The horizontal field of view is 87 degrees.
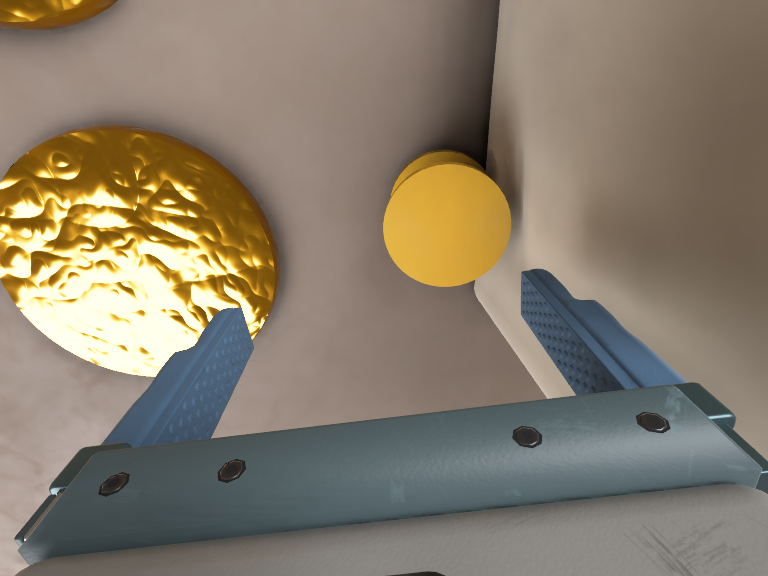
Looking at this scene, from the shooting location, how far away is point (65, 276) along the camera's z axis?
266mm

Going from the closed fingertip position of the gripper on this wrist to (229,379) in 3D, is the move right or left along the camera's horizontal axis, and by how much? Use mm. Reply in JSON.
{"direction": "left", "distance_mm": 54}

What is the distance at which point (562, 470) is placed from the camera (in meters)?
0.061

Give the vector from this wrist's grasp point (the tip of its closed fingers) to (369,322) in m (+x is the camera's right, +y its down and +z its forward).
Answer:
(-0.011, 0.018, 0.158)

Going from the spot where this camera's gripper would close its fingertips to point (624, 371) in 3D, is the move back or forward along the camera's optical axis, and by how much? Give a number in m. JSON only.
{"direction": "back", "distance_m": 0.066}

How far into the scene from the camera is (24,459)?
0.344 m

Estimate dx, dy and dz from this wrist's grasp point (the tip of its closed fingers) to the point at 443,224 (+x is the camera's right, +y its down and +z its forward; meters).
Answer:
(0.033, -0.044, 0.058)

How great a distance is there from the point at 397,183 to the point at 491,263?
3.30 inches

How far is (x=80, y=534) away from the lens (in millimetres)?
62

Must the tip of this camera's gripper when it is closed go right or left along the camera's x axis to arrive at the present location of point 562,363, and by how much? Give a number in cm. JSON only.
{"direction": "right", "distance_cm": 5.7}

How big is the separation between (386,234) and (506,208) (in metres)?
0.066

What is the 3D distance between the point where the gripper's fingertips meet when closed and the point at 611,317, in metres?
0.081

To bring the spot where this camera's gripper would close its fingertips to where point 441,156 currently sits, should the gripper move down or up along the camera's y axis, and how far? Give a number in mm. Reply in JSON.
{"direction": "up", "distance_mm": 92}

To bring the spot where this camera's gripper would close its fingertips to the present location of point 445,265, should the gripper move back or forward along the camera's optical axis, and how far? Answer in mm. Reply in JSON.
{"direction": "forward", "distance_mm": 69}

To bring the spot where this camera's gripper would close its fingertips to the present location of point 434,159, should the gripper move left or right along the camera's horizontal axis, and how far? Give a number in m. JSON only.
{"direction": "right", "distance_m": 0.032}

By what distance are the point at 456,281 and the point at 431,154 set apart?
0.084 metres

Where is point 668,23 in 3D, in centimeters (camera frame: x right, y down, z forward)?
(8.1, -7.5, 11.4)

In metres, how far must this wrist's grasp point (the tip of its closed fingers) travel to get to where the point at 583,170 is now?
0.101

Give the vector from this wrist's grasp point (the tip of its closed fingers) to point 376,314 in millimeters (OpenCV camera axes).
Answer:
(-6, 12, 155)

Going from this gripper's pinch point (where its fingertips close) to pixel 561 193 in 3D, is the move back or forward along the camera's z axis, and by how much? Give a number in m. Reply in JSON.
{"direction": "forward", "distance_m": 0.020}
